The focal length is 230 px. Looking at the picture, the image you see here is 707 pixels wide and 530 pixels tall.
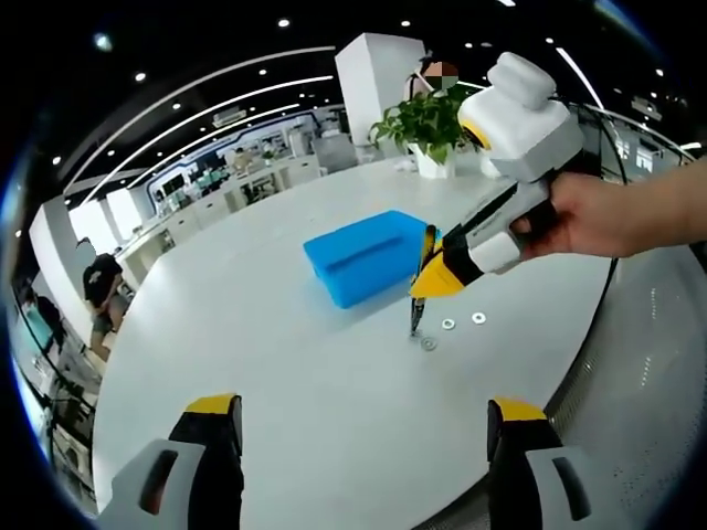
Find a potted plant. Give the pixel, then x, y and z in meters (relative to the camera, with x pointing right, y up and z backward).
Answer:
(425, 126), at (0.173, 0.482, -0.564)

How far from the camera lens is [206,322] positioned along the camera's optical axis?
322 millimetres

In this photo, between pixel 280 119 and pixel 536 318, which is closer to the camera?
pixel 536 318

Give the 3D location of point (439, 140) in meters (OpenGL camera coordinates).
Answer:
(0.211, 0.435, -0.572)

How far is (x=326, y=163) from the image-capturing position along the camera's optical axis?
226.0cm

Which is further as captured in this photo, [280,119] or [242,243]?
[280,119]

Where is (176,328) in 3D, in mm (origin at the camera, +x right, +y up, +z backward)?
(-360, -77, -325)

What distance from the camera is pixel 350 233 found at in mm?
356

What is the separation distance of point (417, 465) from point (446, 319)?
158mm

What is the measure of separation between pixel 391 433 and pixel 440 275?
0.438 ft

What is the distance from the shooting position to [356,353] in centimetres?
23.8

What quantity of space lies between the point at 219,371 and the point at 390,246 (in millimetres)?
323

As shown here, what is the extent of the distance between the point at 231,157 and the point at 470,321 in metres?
5.23

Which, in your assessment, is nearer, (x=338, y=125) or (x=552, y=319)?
(x=552, y=319)

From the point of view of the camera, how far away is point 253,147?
403.1 centimetres

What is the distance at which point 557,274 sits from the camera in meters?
0.27

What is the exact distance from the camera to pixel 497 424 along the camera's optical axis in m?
0.07

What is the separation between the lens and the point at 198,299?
0.38 metres
